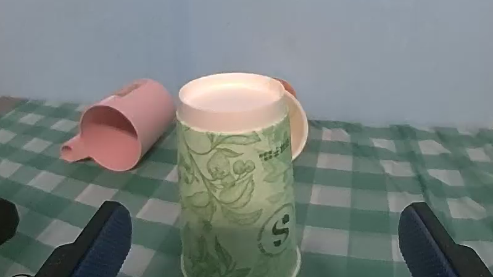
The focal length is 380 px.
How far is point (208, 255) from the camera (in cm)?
21.0
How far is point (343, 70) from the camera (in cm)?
44.8
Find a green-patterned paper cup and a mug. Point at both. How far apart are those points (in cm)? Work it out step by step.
Green-patterned paper cup: at (242, 256), depth: about 20.6 cm
Mug: at (152, 108), depth: about 37.7 cm
Offset in the image plane: about 13.3 cm
Depth offset = 37.7 - 20.6 = 17.1 cm
Straight-line distance = sqrt(offset in the image plane^2 + depth offset^2) = sqrt(13.3^2 + 17.1^2) = 21.7 cm
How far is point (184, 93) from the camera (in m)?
0.200
